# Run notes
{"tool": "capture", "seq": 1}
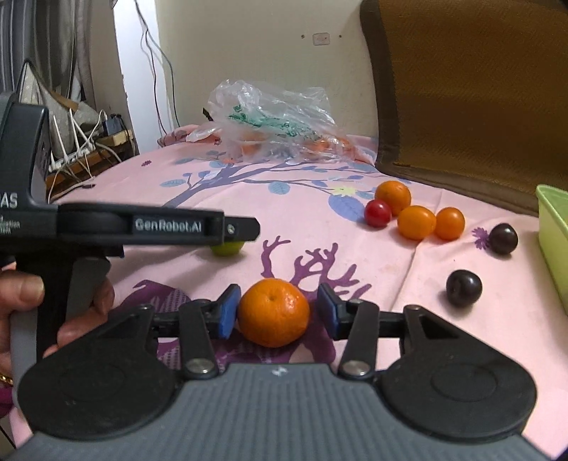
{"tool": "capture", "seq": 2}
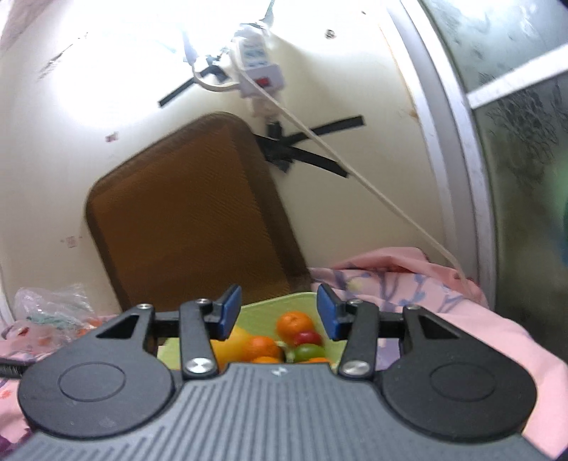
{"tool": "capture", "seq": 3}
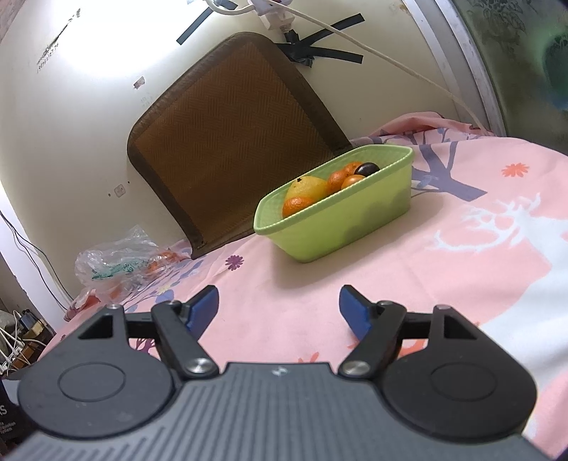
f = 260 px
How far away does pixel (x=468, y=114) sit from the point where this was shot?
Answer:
37.7 centimeters
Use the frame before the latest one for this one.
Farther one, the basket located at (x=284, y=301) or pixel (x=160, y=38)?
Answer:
Pixel (x=160, y=38)
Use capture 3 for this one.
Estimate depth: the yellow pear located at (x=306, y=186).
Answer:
28.7 centimeters
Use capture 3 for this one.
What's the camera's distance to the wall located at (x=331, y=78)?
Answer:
41.7 centimeters
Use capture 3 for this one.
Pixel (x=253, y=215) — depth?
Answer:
49.3 centimeters
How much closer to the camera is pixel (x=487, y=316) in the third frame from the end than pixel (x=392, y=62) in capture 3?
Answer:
15.6 centimeters
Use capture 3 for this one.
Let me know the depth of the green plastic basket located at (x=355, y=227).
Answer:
23.1 centimeters
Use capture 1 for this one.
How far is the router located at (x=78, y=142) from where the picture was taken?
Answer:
63.0 centimeters
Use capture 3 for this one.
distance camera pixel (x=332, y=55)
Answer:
39.8 centimeters
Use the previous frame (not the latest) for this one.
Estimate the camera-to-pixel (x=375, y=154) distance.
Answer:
39.5 centimeters
